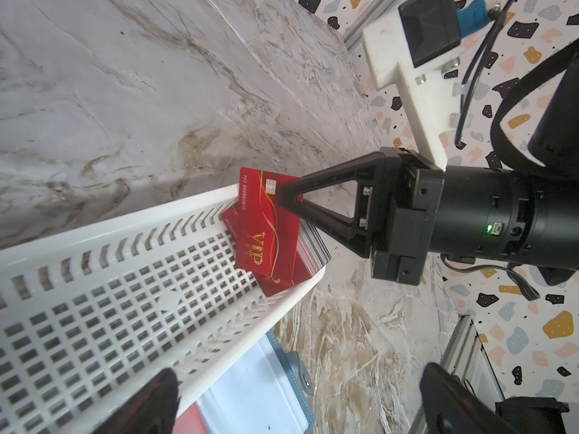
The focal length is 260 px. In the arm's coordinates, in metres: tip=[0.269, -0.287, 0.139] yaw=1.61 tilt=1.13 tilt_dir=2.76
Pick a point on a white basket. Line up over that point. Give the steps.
White basket: pixel (56, 336)
Going straight down, the gripper lands at: (198, 387)
Gap right in the image ≈ -0.071 m
Gap up in the image ≈ 0.025 m
Image right, in the arm's axes = (cos(yaw), sin(yaw)) = (cos(1.61), sin(1.61)) = (-0.039, 0.999)
Image up, in the arm's axes = (-sin(yaw), cos(yaw)) = (-0.999, -0.039)
Move = gap right · image right + gap up · image up = -0.071 · (-0.039, 0.999) + 0.025 · (-0.999, -0.039) = (-0.022, -0.072) m
Goal = tip + move = (0.269, -0.287) + (-0.022, -0.072) = (0.247, -0.359) m
Length of the move = √((-0.022)² + (-0.072)²) = 0.075 m
Already lined up (within 0.02 m)? 0.075 ≥ 0.02, so no
